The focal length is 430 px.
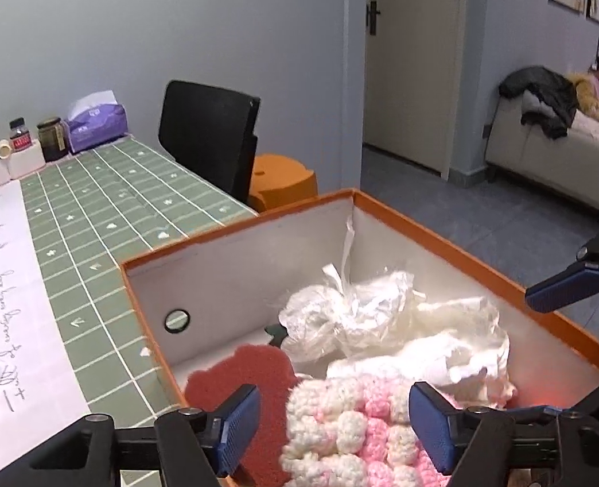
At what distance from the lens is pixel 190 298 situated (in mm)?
342

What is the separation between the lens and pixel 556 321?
231 mm

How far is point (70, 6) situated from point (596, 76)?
10.772 ft

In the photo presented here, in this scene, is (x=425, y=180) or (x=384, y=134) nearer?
(x=425, y=180)

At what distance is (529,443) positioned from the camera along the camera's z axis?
8.2 cm

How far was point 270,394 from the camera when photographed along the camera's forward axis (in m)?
0.244

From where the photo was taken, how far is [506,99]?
2.197 meters

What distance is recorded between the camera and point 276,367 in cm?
27.3

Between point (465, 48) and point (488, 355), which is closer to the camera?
point (488, 355)

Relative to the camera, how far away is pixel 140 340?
1.276 ft

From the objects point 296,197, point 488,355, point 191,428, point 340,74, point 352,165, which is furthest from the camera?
point 352,165

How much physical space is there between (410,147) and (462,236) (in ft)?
3.026

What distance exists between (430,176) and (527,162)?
2.045 ft

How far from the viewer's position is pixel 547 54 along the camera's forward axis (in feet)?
7.838

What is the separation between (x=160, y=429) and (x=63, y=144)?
1040 millimetres

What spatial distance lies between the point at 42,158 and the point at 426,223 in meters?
1.726

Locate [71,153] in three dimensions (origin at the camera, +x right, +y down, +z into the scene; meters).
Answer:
(-0.571, -0.237, 0.949)

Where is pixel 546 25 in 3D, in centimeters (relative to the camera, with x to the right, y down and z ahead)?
(159.9, -152.6, 225.8)

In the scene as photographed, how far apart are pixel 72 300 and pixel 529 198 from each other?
98.29 inches

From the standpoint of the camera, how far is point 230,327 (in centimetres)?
37.8

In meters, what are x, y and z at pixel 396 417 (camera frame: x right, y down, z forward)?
(0.045, 0.081, 0.185)

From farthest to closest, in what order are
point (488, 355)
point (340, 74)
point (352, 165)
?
point (352, 165), point (340, 74), point (488, 355)

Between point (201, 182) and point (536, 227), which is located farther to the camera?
point (536, 227)
